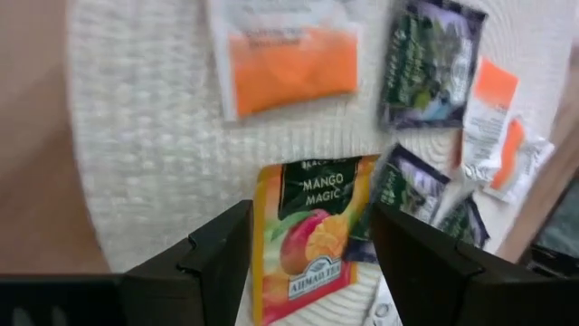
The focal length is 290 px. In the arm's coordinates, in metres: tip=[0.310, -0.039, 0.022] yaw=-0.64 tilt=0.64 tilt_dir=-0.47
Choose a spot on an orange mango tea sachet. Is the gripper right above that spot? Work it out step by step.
Orange mango tea sachet: pixel (308, 237)
Spot straight below the gripper: (289, 201)
Offset right in the picture ≈ 0.011 m
Offset up in the picture ≈ -0.020 m
Picture right, in the arm's axes = (cos(yaw), sin(yaw)) = (cos(-0.64), sin(-0.64)) = (0.802, -0.597)
Picture up, in the arm's axes = (-sin(yaw), cos(yaw)) = (0.597, 0.802)
Move = offset right * picture right + offset up * picture up = 0.011 * (0.802, -0.597) + (-0.020) * (0.597, 0.802) = (-0.003, -0.023) m
Goal = tip + move = (0.310, -0.039) + (-0.003, -0.023) = (0.307, -0.062) m
Length of the move = sqrt((-0.003)^2 + (-0.023)^2) = 0.023 m
Lined up (within 0.02 m)? 0.023 >= 0.02, so no
